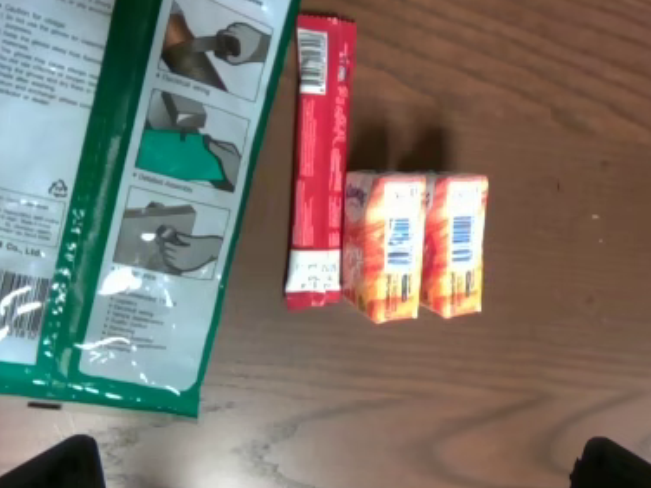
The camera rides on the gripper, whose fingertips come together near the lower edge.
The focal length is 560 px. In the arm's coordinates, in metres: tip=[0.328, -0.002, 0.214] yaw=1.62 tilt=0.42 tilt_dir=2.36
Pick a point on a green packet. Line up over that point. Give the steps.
Green packet: pixel (130, 44)
Where the gripper would land: (204, 265)
Gap right in the image ≈ -0.032 m
Gap up in the image ≈ 0.107 m
Image right, in the arm's axes = (cos(yaw), sin(yaw)) = (cos(1.62), sin(1.62)) = (-0.049, 0.999)
Image up, in the arm's axes = (-sin(yaw), cos(yaw)) = (-0.999, -0.049)
Move = gap right × image right + gap up × image up = -0.032 × (-0.049, 0.999) + 0.107 × (-0.999, -0.049) = (-0.105, -0.037) m
Goal = tip + move = (0.328, -0.002) + (-0.105, -0.037) = (0.223, -0.039) m
Distance to move = √((-0.105)² + (-0.037)²) = 0.111 m
Lined up already (within 0.02 m)? 0.111 ≥ 0.02, so no
